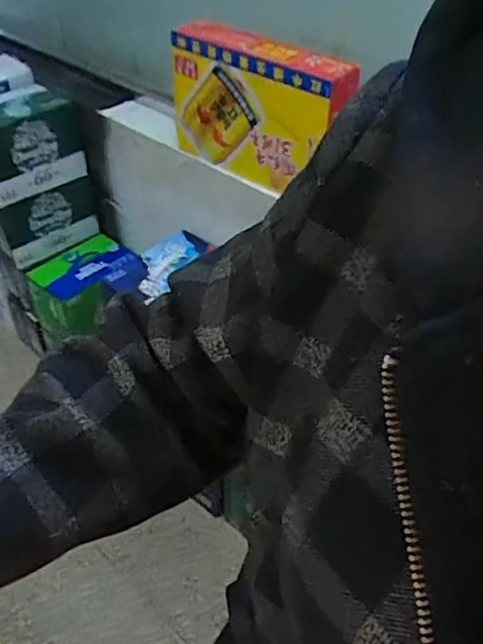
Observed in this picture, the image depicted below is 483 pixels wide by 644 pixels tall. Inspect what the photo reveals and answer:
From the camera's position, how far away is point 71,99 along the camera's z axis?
1.718 meters

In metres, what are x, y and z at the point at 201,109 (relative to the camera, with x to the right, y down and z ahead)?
(-0.083, -0.445, 1.195)

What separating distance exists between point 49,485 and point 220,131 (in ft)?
3.356

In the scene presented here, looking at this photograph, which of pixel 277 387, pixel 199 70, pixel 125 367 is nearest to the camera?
pixel 277 387

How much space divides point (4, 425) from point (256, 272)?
0.156 metres

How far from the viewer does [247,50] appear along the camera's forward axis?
1.078 m

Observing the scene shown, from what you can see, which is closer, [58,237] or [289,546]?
[289,546]

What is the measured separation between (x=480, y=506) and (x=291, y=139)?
1.019 m

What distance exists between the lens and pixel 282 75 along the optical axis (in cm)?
103.4

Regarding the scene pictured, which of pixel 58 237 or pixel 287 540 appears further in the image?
pixel 58 237

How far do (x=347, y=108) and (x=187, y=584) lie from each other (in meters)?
1.323

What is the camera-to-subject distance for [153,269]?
4.408 ft

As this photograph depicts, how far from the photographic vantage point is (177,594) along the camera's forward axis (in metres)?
1.359

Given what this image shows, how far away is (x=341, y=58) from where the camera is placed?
1.028m

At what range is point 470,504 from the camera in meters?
0.182

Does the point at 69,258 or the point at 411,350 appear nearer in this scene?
the point at 411,350

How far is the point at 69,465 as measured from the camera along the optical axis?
315 millimetres

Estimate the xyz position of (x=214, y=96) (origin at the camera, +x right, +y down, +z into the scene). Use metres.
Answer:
(-0.055, -0.461, 1.166)

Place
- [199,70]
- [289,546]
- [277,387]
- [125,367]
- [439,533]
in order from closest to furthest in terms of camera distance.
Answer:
[439,533]
[289,546]
[277,387]
[125,367]
[199,70]

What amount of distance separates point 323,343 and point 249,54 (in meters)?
0.951

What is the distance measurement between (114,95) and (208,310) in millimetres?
1860

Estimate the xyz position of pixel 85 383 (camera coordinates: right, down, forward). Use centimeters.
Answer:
(-9.4, 3.7, 34.8)

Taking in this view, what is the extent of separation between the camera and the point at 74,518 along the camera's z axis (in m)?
0.312
